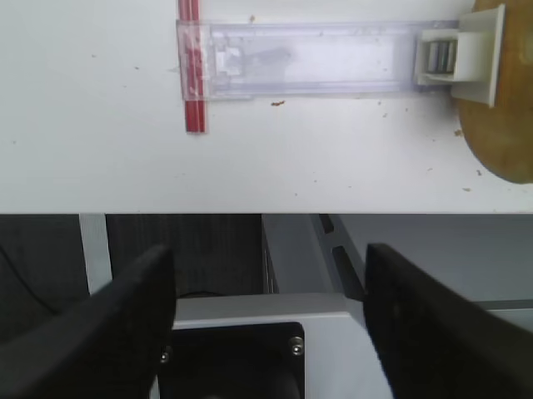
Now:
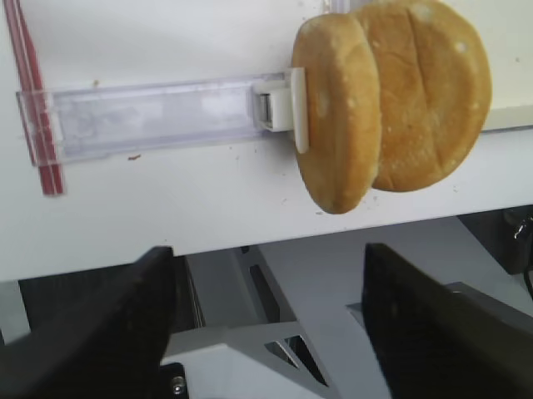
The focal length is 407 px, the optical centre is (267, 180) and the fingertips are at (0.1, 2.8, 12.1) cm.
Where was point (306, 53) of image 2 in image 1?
out of view
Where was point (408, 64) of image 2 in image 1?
out of view
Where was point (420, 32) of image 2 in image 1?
out of view
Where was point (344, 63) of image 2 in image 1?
out of view
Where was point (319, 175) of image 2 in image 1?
[508, 138]
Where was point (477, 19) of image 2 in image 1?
out of view
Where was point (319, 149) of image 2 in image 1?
[514, 104]
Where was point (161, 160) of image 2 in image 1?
[305, 109]
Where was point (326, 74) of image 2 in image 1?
out of view
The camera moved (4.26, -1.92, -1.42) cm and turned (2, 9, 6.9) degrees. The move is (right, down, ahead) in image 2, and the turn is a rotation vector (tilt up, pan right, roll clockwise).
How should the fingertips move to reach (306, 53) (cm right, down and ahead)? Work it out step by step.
Same point in image 1: out of view, so can't triangulate
Depth by eye: about 18.6 cm
Right of the camera = (x - centre x) * depth / focal length = (306 - 267) * 18.6 / 407 = 1.8 cm
Down from the camera = (y - centre y) * depth / focal length = (53 - 180) * 18.6 / 407 = -5.8 cm
From the fingertips = (right, down, depth) - fingertips = (1.8, -5.8, 18.6) - (0.1, 2.8, 12.1) = (1.7, -8.6, 6.5) cm
Between the fingers? no
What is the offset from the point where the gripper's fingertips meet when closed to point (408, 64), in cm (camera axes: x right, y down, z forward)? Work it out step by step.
Same point in image 1: out of view, so can't triangulate
Depth by eye: about 18.0 cm
Right of the camera = (x - centre x) * depth / focal length = (408 - 267) * 18.0 / 407 = 6.2 cm
Down from the camera = (y - centre y) * depth / focal length = (64 - 180) * 18.0 / 407 = -5.1 cm
From the fingertips = (right, down, depth) - fingertips = (6.2, -5.1, 18.0) - (0.1, 2.8, 12.1) = (6.1, -7.9, 5.9) cm
Between the fingers? no
